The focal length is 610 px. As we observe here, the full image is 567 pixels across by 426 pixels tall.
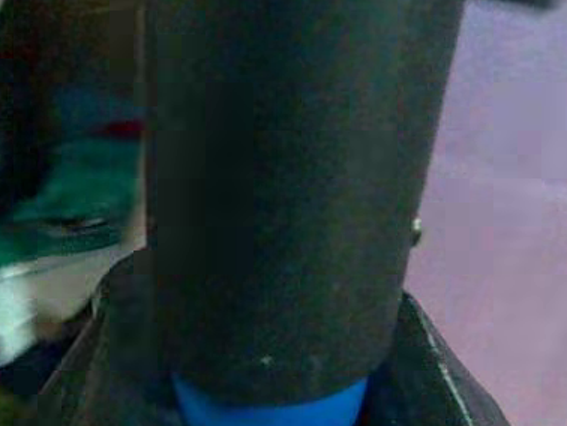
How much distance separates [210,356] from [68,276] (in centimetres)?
68.8

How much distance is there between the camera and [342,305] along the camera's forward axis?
0.055 m

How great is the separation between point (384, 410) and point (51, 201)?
0.761 m

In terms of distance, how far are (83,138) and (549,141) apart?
693 millimetres

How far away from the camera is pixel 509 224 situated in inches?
13.84

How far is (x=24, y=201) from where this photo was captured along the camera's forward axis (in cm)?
76.8

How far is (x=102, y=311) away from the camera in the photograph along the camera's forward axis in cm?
6.7

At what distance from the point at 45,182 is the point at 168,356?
77.7cm

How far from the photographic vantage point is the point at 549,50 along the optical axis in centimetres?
32.2

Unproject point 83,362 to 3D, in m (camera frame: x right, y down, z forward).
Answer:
(-0.021, 0.016, 0.062)

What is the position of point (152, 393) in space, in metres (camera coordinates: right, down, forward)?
(-0.013, 0.018, 0.059)

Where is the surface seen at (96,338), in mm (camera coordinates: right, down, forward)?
(-21, 14, 64)

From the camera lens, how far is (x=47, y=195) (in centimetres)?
75.4

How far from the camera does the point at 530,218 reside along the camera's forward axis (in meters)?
0.349

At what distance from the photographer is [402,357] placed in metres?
0.067

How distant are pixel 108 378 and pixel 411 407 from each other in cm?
3.1

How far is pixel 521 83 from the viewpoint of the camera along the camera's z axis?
0.328 meters
